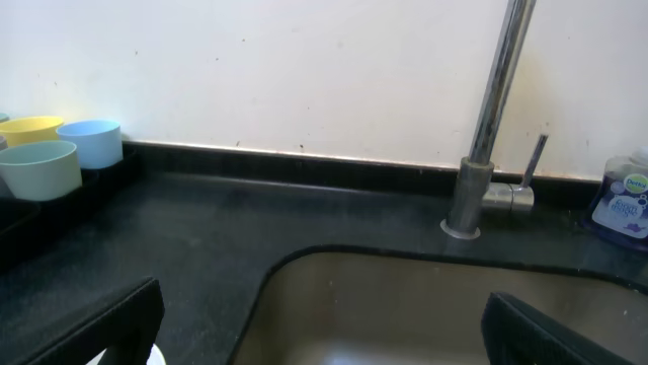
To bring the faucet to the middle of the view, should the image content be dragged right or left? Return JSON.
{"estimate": "left"}

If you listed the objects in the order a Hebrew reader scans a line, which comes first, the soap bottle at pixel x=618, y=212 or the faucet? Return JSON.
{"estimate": "the soap bottle"}

